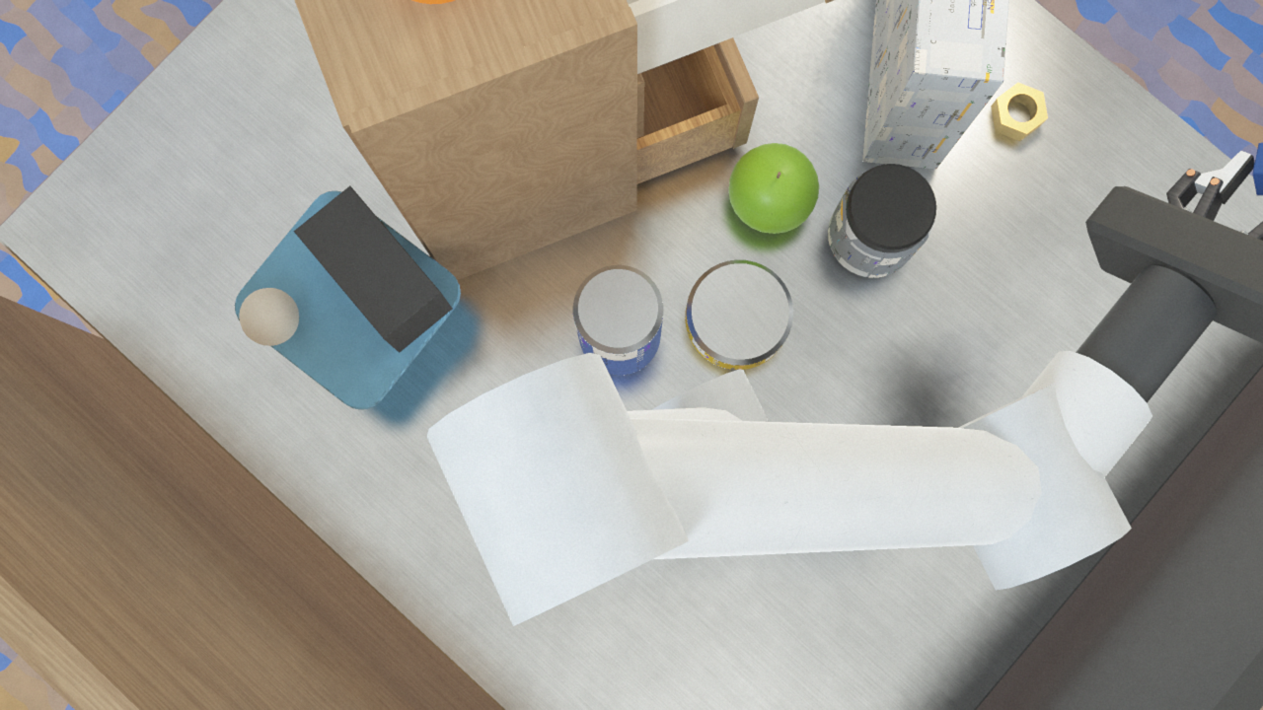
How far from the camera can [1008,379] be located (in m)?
1.103

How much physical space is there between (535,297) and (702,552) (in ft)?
1.825

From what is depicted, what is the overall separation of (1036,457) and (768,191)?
0.419 meters

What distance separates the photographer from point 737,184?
1.074 m

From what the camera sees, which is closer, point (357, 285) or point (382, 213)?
point (357, 285)

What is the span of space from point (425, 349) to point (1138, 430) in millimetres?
584

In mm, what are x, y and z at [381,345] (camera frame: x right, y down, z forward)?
(-188, -7, 1024)

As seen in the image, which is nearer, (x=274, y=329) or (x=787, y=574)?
(x=274, y=329)

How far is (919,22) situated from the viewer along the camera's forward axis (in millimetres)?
929

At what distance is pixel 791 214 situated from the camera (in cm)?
106.8

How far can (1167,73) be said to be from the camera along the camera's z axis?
182.2 cm

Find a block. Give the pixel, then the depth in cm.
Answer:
(373, 269), 96.6 cm

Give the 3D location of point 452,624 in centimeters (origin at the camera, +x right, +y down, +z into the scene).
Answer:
(-14.1, 21.3, 107.5)

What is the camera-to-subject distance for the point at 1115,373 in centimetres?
71.7

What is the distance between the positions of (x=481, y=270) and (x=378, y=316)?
17.0cm

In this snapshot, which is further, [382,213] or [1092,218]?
[382,213]

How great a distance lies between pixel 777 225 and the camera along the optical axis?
107.4 cm

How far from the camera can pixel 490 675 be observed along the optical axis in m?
1.069
